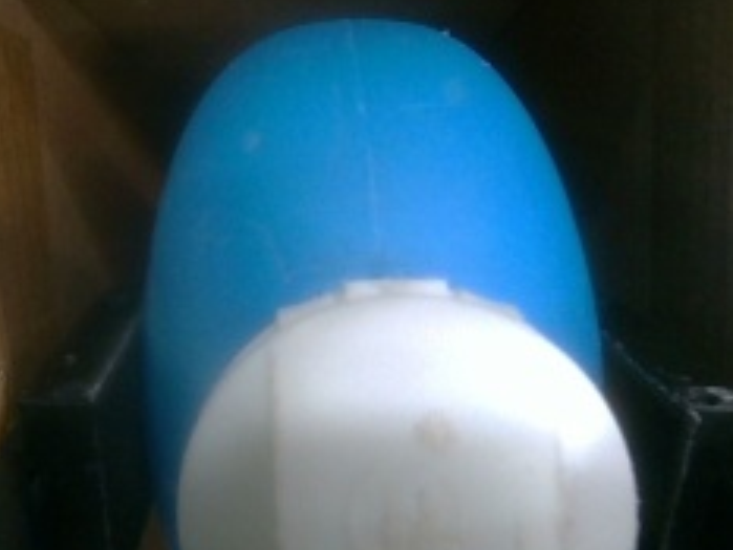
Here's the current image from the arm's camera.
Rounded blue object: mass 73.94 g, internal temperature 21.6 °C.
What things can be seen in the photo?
A rounded blue object, a round white part, black gripper-like parts and a brown background

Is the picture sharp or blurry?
The picture is rather blurry and grainy.

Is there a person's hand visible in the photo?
No, there is no hand in view.

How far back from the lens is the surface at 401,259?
6.5 centimetres, roughly.

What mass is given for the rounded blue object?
73.94 g

